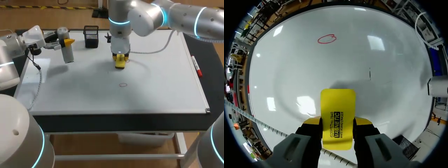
Is pixel 397,69 nearer the camera than the eraser at 337,115 is? Return JSON.
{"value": false}

Could you estimate how far pixel 352,60 is from the camera, in mm? Return JSON.
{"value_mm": 130}

I want to know how far pixel 399,80 is from the camera. Use mm. Return JSON.
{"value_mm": 128}

Quick one: depth of pixel 311,72, in mm? Return JSON.
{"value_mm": 131}

